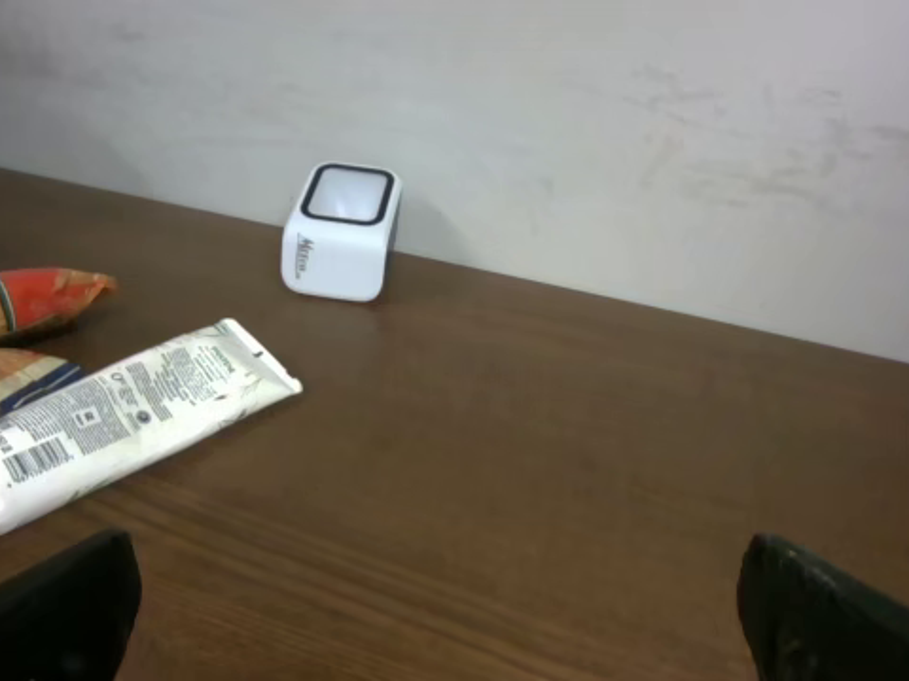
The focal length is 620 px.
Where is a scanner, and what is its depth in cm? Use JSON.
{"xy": [341, 231], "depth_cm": 52.1}
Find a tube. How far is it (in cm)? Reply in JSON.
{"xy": [91, 439], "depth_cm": 30.8}
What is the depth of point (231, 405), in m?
0.375
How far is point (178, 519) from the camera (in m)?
0.313
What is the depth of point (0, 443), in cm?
27.8
